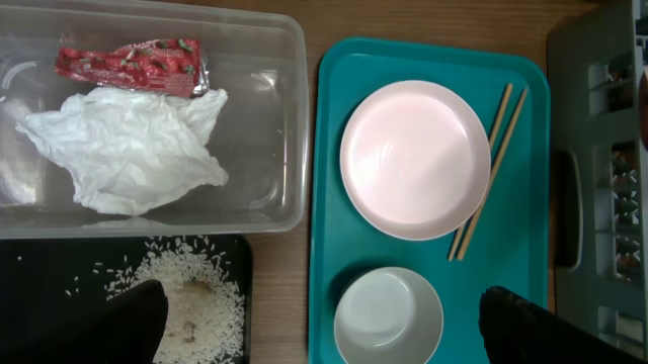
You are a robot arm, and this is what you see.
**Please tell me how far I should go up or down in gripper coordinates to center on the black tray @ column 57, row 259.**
14.7 cm down.

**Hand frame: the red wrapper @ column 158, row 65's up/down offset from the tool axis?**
3.5 cm up.

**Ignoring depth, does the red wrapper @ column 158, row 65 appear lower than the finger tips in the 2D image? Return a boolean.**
False.

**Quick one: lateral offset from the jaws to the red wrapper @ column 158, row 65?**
16.3 cm to the left.

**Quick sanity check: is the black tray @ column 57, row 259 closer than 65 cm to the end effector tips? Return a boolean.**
True

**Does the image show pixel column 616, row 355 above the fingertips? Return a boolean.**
False.

